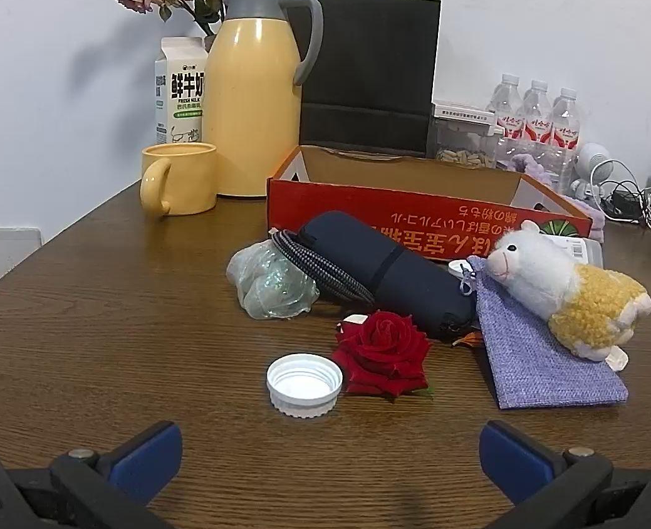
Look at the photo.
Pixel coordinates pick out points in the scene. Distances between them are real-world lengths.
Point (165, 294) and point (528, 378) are 10.9in apart.
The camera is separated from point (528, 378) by 10.3in.
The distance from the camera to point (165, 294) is 14.3in.
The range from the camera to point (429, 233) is 17.2in.
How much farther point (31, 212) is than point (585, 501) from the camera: 33.6in.
